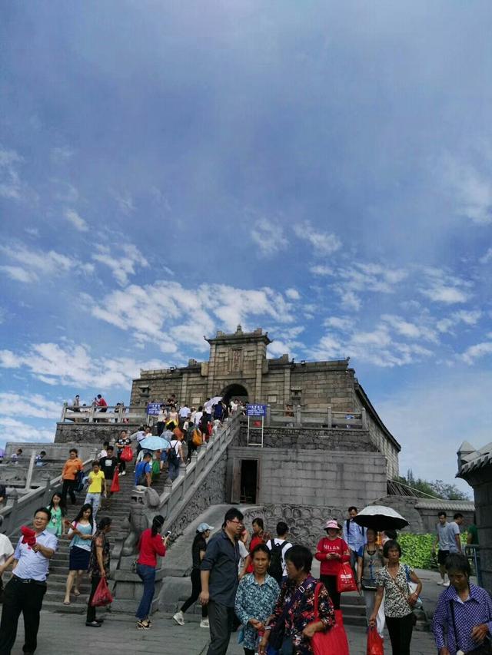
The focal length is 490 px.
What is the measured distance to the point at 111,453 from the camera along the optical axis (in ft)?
39.0

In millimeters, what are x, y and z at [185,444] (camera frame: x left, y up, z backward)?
(2091, -4075, -16922)

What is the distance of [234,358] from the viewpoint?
28.1 m

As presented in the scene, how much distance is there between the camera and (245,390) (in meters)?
28.1

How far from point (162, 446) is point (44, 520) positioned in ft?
24.2

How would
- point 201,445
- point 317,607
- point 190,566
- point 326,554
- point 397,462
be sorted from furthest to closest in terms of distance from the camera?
1. point 397,462
2. point 201,445
3. point 190,566
4. point 326,554
5. point 317,607

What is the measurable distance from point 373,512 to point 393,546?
7.10 feet

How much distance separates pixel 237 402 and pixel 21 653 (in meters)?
17.0

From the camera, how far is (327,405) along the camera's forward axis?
25109 millimetres

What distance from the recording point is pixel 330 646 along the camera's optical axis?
320 centimetres

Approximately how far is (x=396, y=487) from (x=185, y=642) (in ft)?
52.4

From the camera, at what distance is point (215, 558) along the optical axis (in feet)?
13.7

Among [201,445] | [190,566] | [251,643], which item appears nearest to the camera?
[251,643]

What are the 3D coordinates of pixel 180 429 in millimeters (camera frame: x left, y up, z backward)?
(2164, -3366, -16078)

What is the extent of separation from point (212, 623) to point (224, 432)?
43.1ft

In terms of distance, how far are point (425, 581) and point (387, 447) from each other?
27.5 m

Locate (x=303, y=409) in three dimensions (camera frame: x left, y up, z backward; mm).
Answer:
(-2534, -3640, -21609)

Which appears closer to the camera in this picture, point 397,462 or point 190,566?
point 190,566

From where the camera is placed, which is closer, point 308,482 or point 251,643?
point 251,643

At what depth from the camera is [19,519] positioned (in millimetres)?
10953

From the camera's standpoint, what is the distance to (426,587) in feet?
33.0

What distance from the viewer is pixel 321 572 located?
6.40 metres

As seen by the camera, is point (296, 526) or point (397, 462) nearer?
point (296, 526)
